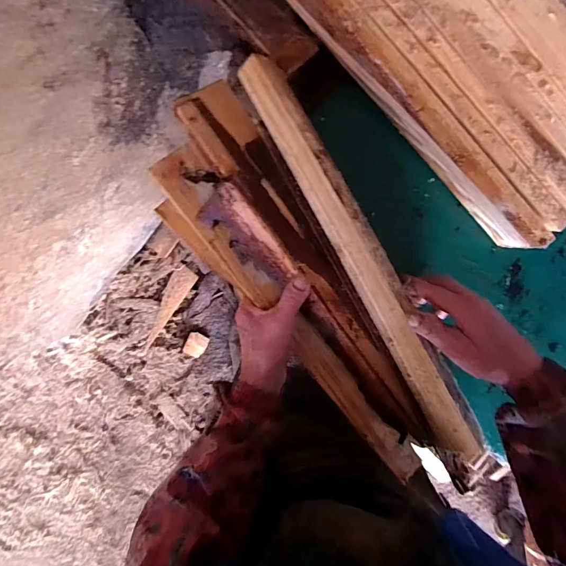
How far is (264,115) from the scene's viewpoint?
0.434 m

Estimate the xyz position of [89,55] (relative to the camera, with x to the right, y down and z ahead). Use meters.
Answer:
(-0.228, -0.267, 0.453)

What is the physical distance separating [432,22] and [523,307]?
36.5cm

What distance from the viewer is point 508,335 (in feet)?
1.290

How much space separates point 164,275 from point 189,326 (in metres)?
0.188

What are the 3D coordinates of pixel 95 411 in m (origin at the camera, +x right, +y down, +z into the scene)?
(-0.621, 0.420, 1.348)

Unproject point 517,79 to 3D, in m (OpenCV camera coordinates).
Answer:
(0.253, -0.220, 0.418)

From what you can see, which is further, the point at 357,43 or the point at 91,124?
the point at 91,124

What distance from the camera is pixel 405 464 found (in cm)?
47.9

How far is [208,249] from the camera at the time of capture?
44.8 centimetres

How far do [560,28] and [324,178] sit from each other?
0.303m

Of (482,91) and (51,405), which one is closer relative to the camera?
(482,91)

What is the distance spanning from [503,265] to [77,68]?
22.89 inches

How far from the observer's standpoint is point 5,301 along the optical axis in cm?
72.4

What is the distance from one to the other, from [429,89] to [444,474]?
138.4 cm

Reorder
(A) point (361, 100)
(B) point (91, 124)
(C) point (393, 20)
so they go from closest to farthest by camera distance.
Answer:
(C) point (393, 20) < (A) point (361, 100) < (B) point (91, 124)

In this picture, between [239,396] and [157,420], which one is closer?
[239,396]

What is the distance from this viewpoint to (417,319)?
41.2 cm

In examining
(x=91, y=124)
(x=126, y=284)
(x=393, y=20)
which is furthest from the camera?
(x=126, y=284)

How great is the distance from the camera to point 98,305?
1.236 metres

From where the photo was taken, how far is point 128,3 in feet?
1.480

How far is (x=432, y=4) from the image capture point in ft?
1.301

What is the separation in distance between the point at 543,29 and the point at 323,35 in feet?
0.774
